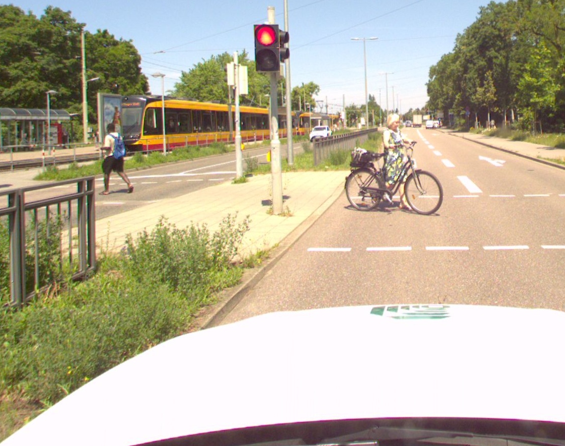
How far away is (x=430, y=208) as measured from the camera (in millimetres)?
7873

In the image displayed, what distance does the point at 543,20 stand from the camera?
2651 cm

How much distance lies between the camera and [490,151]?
74.6 feet

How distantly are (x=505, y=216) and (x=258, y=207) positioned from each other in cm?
419

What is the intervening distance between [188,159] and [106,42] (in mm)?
60898

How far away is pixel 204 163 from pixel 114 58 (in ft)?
171

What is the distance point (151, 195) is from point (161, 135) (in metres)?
18.8

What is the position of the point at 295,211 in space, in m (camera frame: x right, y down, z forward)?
(0.26, -0.19, 8.48)

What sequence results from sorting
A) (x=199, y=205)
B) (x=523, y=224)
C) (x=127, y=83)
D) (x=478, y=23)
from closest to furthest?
1. (x=523, y=224)
2. (x=199, y=205)
3. (x=478, y=23)
4. (x=127, y=83)

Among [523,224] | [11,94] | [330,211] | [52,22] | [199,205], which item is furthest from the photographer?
[11,94]

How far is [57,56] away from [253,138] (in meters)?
26.6

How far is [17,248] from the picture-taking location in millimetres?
4580

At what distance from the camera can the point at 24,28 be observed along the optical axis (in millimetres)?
57530

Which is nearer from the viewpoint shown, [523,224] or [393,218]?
[523,224]

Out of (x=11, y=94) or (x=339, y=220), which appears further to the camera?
(x=11, y=94)

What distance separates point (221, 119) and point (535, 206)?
33482 mm

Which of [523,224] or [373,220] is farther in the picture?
[373,220]

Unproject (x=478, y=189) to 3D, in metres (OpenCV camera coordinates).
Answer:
(4.24, -0.62, 10.12)

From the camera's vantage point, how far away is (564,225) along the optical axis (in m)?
6.33

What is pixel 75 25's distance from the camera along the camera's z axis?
2346 inches

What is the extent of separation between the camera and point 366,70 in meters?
39.9

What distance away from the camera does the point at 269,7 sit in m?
7.76

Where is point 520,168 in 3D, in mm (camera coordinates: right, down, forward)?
(7251, -1461, 13869)
